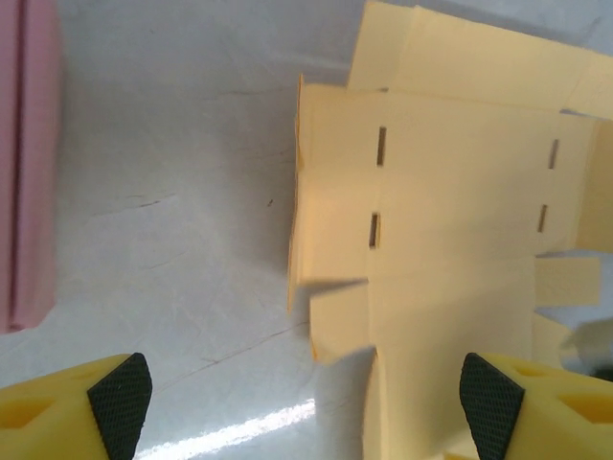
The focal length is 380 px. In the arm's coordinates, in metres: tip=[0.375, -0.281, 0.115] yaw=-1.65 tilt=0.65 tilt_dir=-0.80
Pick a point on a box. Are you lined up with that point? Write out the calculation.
Box: at (460, 220)
Spot straight below the gripper: (213, 309)
Offset right in the picture ≈ 0.153 m
Offset up in the picture ≈ 0.043 m
Picture right, in the arm's axes = (cos(yaw), sin(yaw)) = (cos(-1.65), sin(-1.65)) = (-0.079, -0.997)
Picture up, in the arm's axes = (-sin(yaw), cos(yaw)) = (0.997, -0.079)
Move = offset right · picture right + offset up · picture up = 0.153 · (-0.079, -0.997) + 0.043 · (0.997, -0.079) = (0.031, -0.156) m
New position = tip + move = (0.375, -0.281) + (0.031, -0.156) = (0.406, -0.437) m
Length of the move = √(0.031² + (-0.156)²) = 0.159 m
Lined up (within 0.02 m)? 0.159 ≥ 0.02, so no
